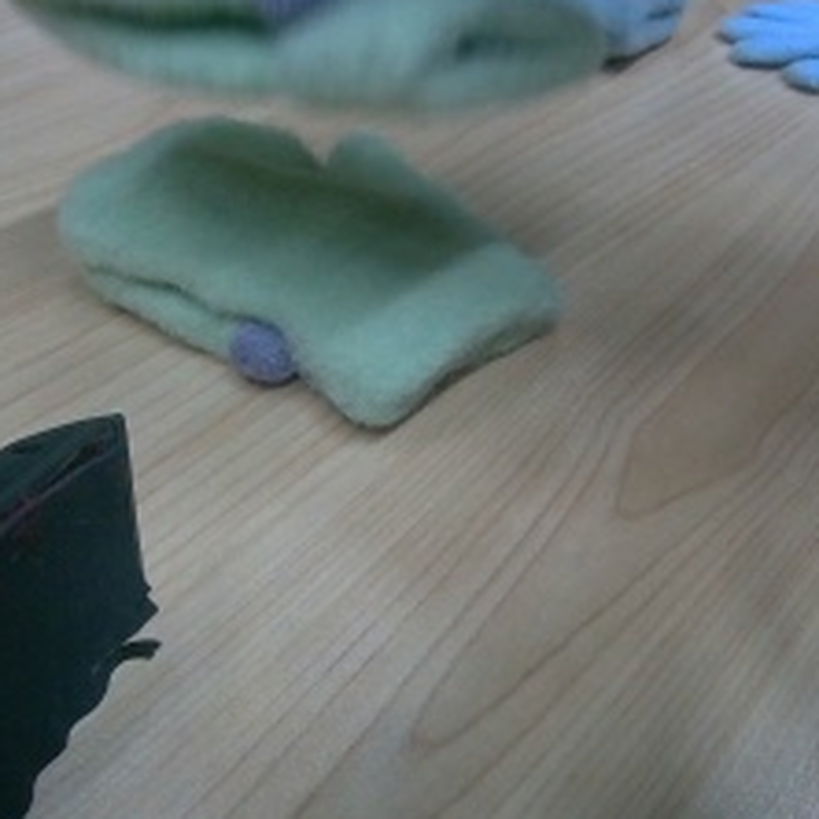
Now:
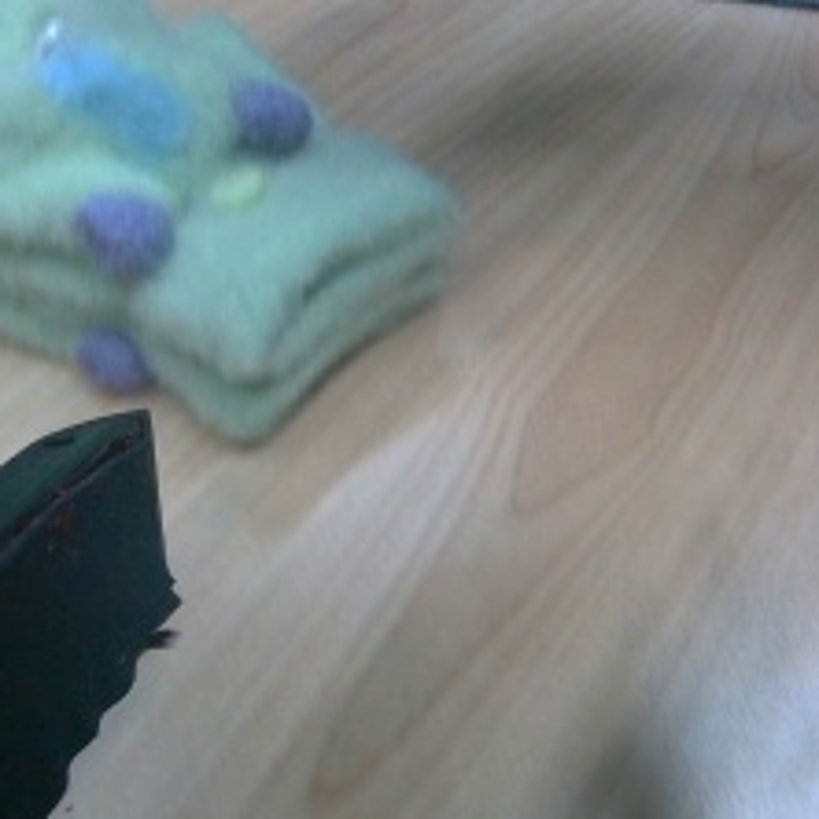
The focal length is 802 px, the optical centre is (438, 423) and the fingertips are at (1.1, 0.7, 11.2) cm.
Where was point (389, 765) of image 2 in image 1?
[486, 725]
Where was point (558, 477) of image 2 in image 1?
[663, 487]
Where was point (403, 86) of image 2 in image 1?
[528, 158]
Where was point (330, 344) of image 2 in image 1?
[454, 366]
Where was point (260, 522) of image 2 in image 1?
[378, 503]
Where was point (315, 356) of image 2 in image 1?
[441, 373]
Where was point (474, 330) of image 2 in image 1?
[586, 358]
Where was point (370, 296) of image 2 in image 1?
[493, 340]
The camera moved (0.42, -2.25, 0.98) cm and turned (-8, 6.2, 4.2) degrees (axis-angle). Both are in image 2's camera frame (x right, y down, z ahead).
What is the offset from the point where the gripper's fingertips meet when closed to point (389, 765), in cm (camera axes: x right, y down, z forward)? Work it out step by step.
In image 1: (486, 725)
Lens distortion: small
With the camera's turn undone = (486, 725) rotated by (8, -6.2, -4.2) degrees = (416, 601)
Disparity in y = 601 − 765 = -164 px
Pixels from centre = 601 − 423 = 178 px
Depth = (focal length × move down − pixels from centre × move ahead) ÷ disparity = (802 × (-2.25) − 178 × 0.98) ÷ (-164) = (-1804.5 − 174.44) ÷ (-164) = -1978.94 ÷ (-164) = 12.1 cm
Right of the camera = (x − centre x) × depth ÷ focal length = (389 − 438) × 12.1 ÷ 802 = -0.7 cm
Down from the camera = (y − centre y) × depth ÷ focal length = (765 − 423) × 12.1 ÷ 802 = 5.2 cm
From the fingertips = (right, down, depth) − fingertips = (-0.7, 5.2, 12.1) − (1.1, 0.7, 11.2) = (-1.8, 4.5, 0.9) cm
Would closing now pinch that exact spot? no
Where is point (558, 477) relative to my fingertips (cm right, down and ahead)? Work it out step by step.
In image 1: (663, 487)
Lens distortion: small
With the camera's turn undone = (663, 487) rotated by (8, -6.2, -4.2) degrees = (572, 362)
Disparity in y = 362 − 477 = -115 px
Pixels from centre = 362 − 423 = -61 px
Depth = (focal length × move down − pixels from centre × move ahead) ÷ disparity = (802 × (-2.25) − (-61) × 0.98) ÷ (-115) = (-1804.5 − (-59.78)) ÷ (-115) = -1744.72 ÷ (-115) = 15.2 cm
Right of the camera = (x − centre x) × depth ÷ focal length = (558 − 438) × 15.2 ÷ 802 = 2.3 cm
Down from the camera = (y − centre y) × depth ÷ focal length = (477 − 423) × 15.2 ÷ 802 = 1.0 cm
From the fingertips = (right, down, depth) − fingertips = (2.3, 1.0, 15.2) − (1.1, 0.7, 11.2) = (1.2, 0.3, 4.0) cm
Would closing now pinch that exact spot? no
